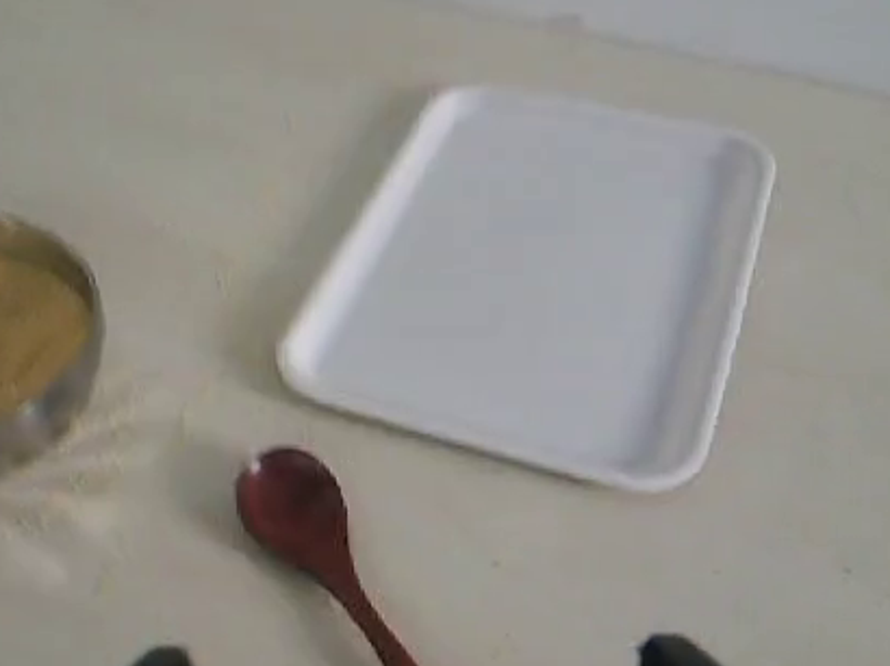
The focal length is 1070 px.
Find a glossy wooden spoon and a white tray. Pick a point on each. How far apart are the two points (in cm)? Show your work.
Glossy wooden spoon: at (291, 504), depth ≈ 42.6 cm
White tray: at (532, 298), depth ≈ 51.9 cm
Difference in the image plane ≈ 14.2 cm
Depth difference = 51.9 - 42.6 = 9.3 cm
Total distance = sqrt(difference in the image plane^2 + depth difference^2) = sqrt(14.2^2 + 9.3^2) = 17.0 cm
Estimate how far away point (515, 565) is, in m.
0.42
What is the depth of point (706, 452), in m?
0.45
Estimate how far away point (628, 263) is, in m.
0.54
